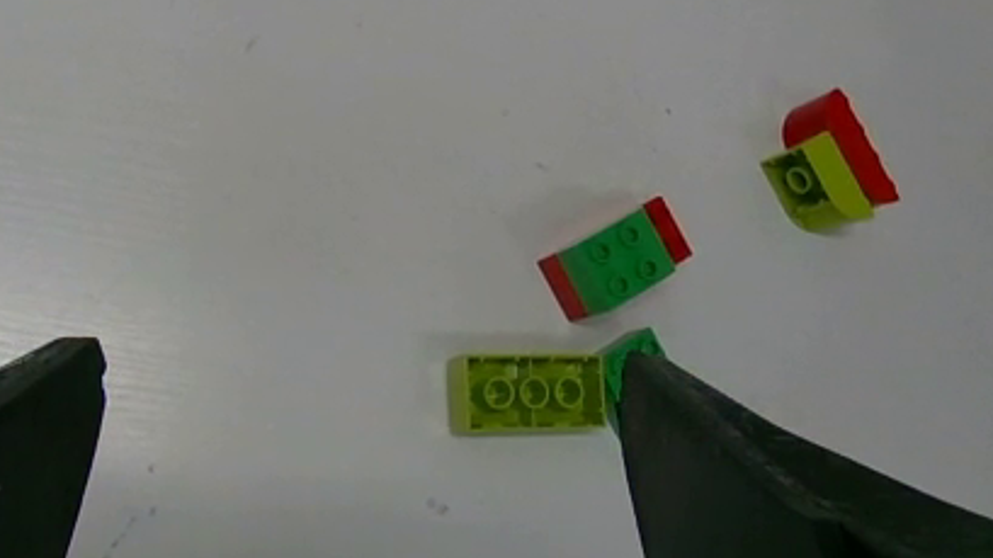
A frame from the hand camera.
[request] Measuring each object's horizontal distance from the right edge of the image, which is farther, the red lego at (821, 117) or the green brick at (622, 258)?
[reply] the green brick
[request] Would tapping the red lego at (821, 117) from the left move it closer to the middle of the image?
[reply] no
[request] Would the yellow-green lego at (812, 178) be in the half of this photo touching the neighbouring image if the neighbour went on the left?
[reply] no
[request] Quick one: tapping the yellow-green lego at (812, 178) to move it nearer the green lego at (498, 391). right or left side, as seen in the image?
[reply] right
